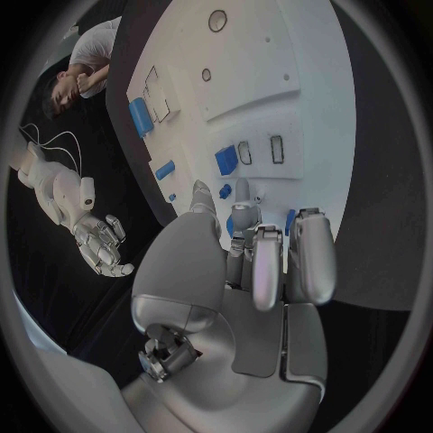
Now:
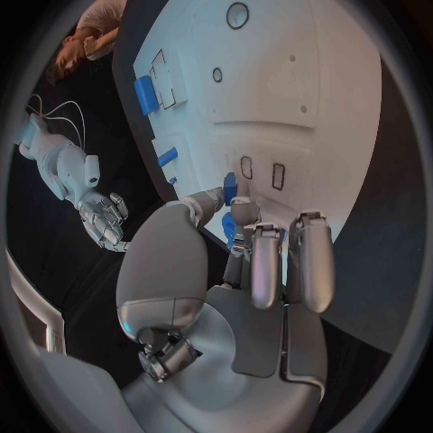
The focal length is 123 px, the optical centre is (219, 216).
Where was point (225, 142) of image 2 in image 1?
[220, 135]
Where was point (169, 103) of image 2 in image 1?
[163, 115]
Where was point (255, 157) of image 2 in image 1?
[251, 138]
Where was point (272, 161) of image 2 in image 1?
[269, 136]
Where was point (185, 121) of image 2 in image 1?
[180, 130]
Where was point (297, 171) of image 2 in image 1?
[293, 137]
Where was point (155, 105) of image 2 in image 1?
[150, 124]
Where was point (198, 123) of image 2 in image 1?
[192, 128]
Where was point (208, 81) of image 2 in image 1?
[199, 83]
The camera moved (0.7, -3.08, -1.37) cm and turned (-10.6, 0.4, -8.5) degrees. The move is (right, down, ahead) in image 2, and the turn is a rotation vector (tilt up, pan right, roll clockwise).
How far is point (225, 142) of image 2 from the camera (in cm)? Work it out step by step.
In image 1: (220, 135)
Lens distortion: too large to triangulate
Depth ~ 13.1 cm
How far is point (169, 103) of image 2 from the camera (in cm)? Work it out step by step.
In image 1: (163, 115)
Lens distortion: too large to triangulate
Depth ~ 13.3 cm
